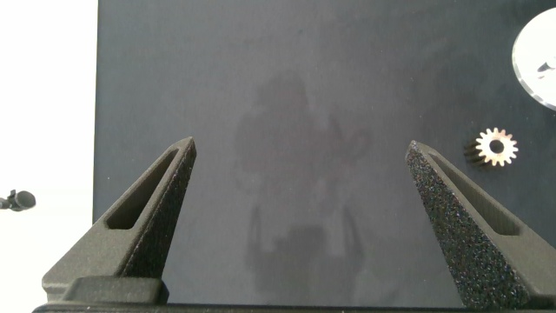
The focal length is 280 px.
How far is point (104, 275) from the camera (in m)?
0.063
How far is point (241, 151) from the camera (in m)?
0.349
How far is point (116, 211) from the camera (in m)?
0.080
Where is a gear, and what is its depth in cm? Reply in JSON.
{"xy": [499, 156], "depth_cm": 29.7}
